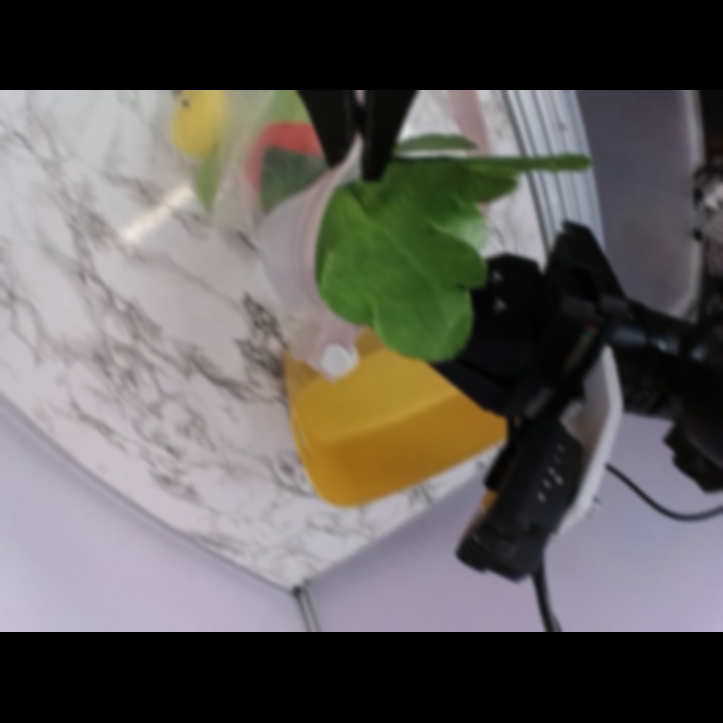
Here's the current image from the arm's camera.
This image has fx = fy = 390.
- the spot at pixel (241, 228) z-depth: 33.3cm
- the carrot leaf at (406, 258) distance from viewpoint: 10.3cm
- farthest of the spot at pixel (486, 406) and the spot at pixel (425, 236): The spot at pixel (486, 406)
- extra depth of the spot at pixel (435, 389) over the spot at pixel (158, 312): 19.7cm
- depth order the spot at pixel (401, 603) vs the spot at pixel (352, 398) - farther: The spot at pixel (401, 603)
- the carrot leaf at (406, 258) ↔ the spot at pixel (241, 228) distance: 28.2cm
